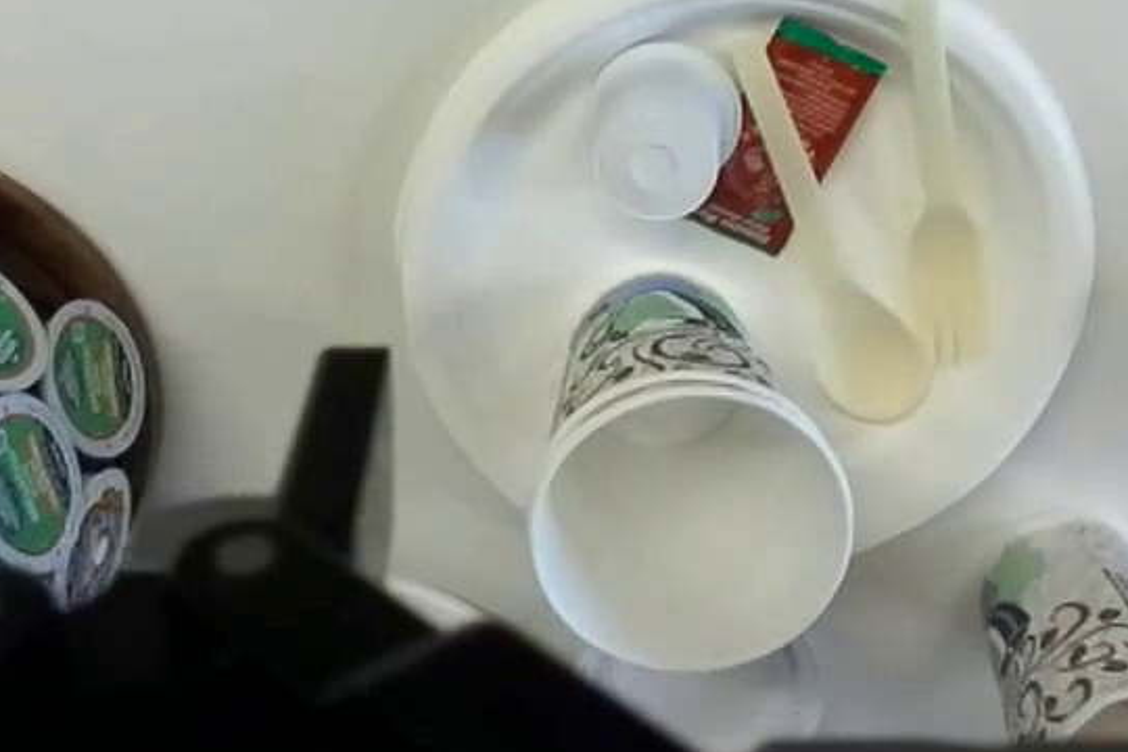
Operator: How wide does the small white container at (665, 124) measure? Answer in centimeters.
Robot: 4.6
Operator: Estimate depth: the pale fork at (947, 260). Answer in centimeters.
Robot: 50.1
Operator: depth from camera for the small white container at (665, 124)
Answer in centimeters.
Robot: 47.7
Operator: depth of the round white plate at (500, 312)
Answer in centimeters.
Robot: 51.8
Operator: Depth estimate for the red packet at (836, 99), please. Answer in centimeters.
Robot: 48.2
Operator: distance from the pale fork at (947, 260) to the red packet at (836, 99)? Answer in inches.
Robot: 2.7
